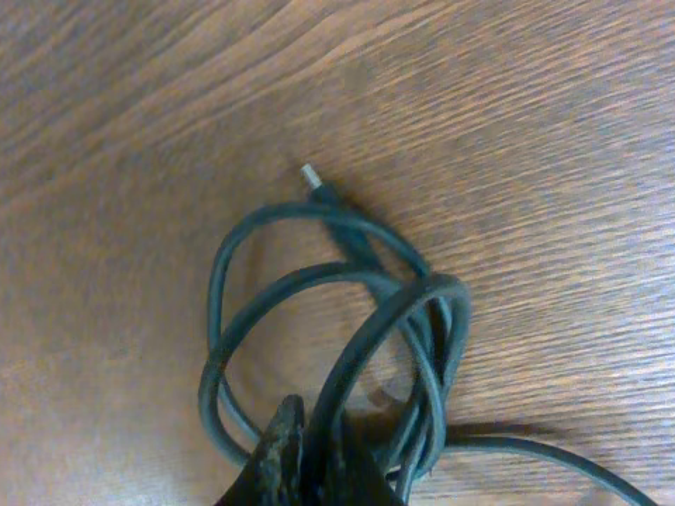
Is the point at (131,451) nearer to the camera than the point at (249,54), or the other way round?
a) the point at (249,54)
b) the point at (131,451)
a

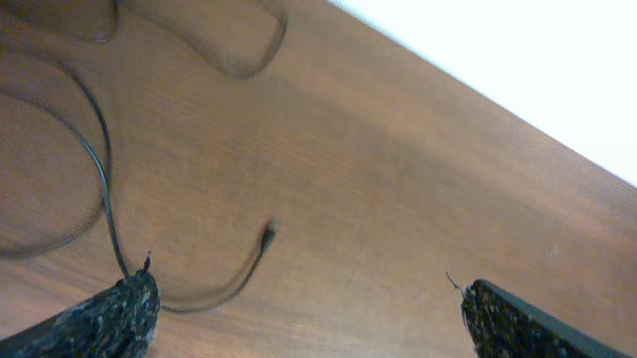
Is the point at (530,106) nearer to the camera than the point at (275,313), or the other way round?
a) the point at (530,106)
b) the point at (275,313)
b

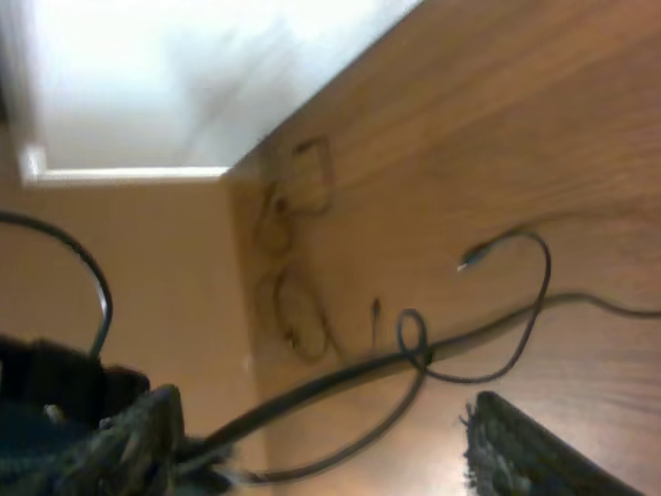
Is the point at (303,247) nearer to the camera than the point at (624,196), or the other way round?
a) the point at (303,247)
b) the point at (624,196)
b

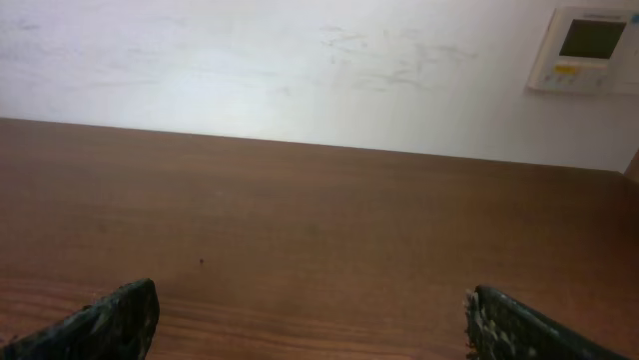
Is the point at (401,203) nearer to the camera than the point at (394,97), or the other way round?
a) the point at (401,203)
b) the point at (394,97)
a

